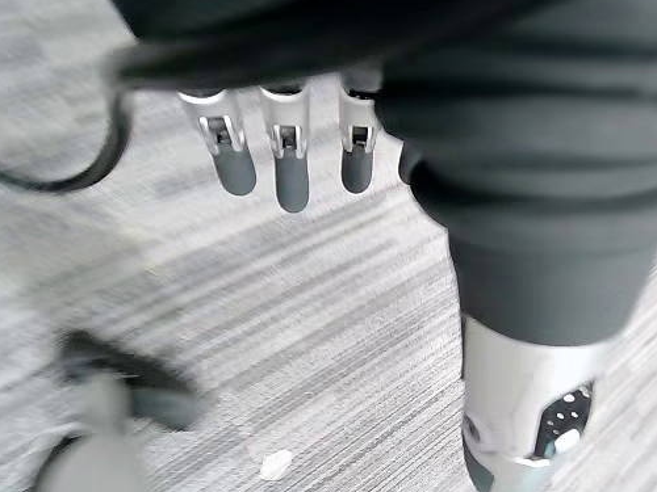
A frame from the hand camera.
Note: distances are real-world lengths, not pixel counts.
The straight-line distance between the point at (331, 290) and the point at (574, 415) is 58 centimeters.
The estimated distance from the point at (539, 91) to the point at (189, 179) is 56 centimeters.
The camera sees the point at (157, 139) at a depth of 54 centimeters.
The depth of the point at (331, 290) is 66 centimeters.
